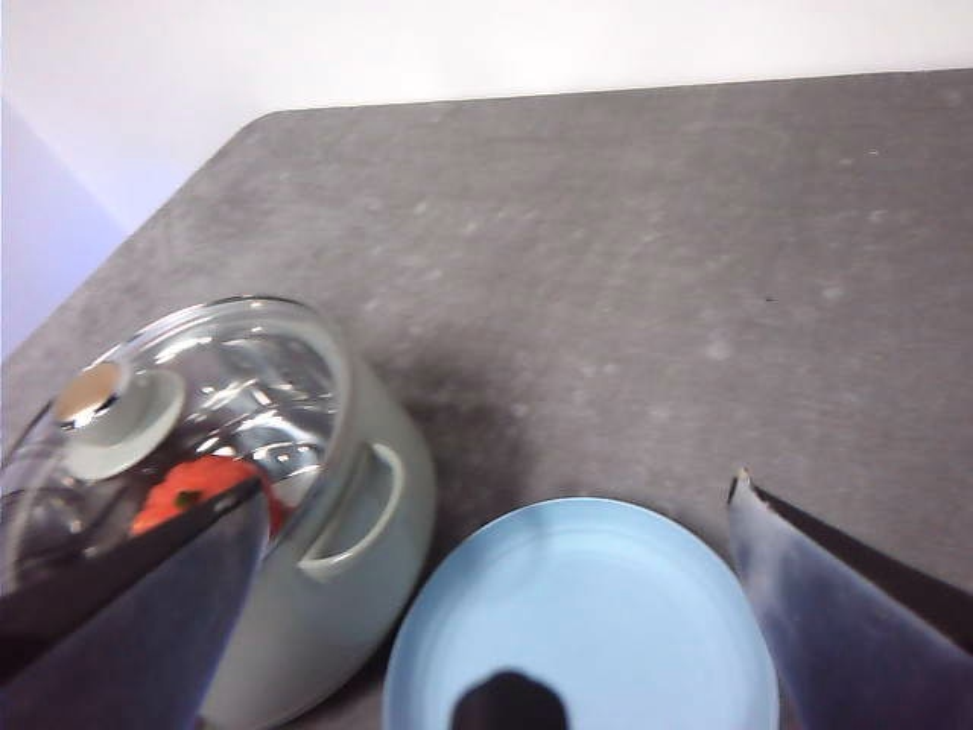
If a card slides sideways across the lens and the steamer at (341, 555) is still visible after the pumpkin at (189, 487) is hidden, which side did the card come from, right or left? Format: JSON

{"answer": "left"}

If you numbered the steamer at (341, 555) and the pumpkin at (189, 487) from left to right, which would get number 1: the pumpkin at (189, 487) or the steamer at (341, 555)? Format: JSON

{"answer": "the pumpkin"}

